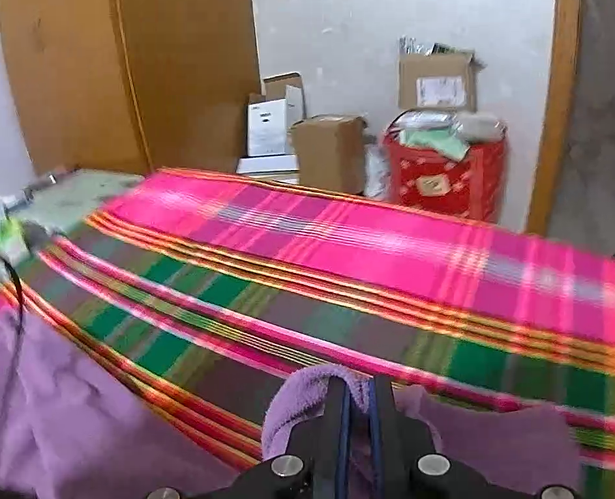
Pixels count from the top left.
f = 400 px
Question: Does the spot at <528, 364> appear deeper in the image than the red bag @ <445, 178>?
A: No
B: Yes
Answer: A: No

Question: How far from the sheet @ <430, 292> is the wardrobe @ <103, 19>?
A: 48.8 cm
B: 202.9 cm
C: 99.5 cm
Answer: C: 99.5 cm

Question: More than 200 cm between the camera and the spot at <595, 101>?
A: Yes
B: No
Answer: B: No

Question: Guess how far the sheet @ <430, 292> is from the lens.
A: 3.1 cm
B: 29.7 cm
C: 14.1 cm
D: 6.6 cm
Answer: B: 29.7 cm

Question: At what distance from the camera does the spot at <306, 57> appear?
A: 464.9 cm
B: 191.1 cm
C: 122.5 cm
D: 298.1 cm
Answer: C: 122.5 cm

Question: Need depth of the wardrobe @ <103, 19> from the camera.
A: 78.5 cm
B: 296.2 cm
C: 575.4 cm
D: 152.4 cm
Answer: A: 78.5 cm

